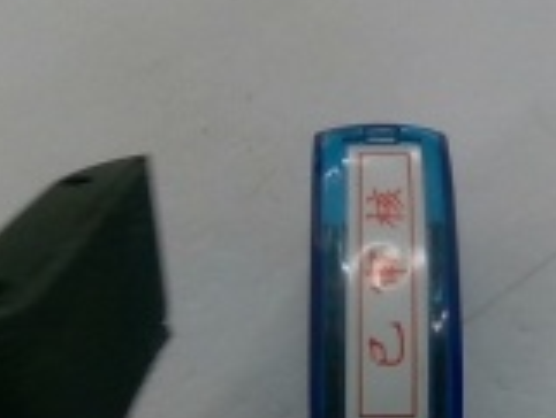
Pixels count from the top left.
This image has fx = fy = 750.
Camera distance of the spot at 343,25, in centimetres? about 17.7 cm
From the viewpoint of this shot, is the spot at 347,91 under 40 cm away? yep
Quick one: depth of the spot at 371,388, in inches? about 3.5 in
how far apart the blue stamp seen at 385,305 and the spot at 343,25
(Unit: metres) about 0.102 m
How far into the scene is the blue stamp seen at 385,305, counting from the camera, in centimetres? about 9.2 cm
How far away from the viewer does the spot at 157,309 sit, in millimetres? about 107 mm
